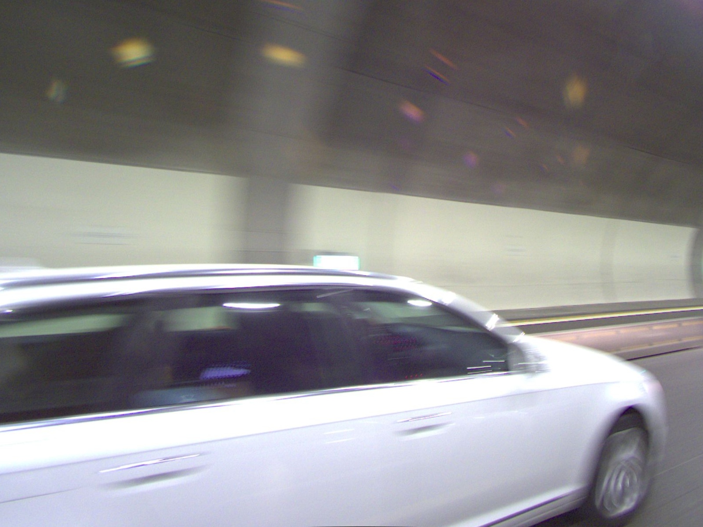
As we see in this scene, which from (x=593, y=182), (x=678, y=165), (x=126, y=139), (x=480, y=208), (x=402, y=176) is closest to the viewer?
(x=126, y=139)

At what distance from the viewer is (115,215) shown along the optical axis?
316 inches

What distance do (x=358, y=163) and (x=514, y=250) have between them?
6157 millimetres

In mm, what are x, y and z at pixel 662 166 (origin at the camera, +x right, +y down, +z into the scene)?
(10934, -3278, 14902)

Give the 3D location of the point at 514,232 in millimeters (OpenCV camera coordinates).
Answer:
(5023, -925, 13170)

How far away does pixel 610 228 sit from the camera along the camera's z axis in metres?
15.5

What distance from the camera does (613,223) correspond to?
15602mm

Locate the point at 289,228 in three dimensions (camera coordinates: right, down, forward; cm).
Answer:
(-137, -74, 965)

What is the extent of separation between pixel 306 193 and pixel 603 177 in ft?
34.1

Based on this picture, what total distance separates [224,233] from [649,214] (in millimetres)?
15984

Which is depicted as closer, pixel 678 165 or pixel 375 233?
pixel 375 233

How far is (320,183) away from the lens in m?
9.77

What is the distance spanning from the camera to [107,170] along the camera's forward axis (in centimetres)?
784

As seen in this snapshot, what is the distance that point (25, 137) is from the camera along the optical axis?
282 inches

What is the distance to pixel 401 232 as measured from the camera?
11155mm

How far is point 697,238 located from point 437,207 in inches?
598

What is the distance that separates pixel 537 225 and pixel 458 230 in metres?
3.29

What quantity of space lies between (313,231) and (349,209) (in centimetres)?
105

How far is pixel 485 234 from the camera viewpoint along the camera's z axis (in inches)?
498

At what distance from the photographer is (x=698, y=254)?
63.1 ft

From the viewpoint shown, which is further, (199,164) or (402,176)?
(402,176)

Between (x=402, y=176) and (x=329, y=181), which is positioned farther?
(x=402, y=176)

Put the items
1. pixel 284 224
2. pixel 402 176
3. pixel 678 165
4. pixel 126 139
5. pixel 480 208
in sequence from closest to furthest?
1. pixel 126 139
2. pixel 284 224
3. pixel 402 176
4. pixel 480 208
5. pixel 678 165
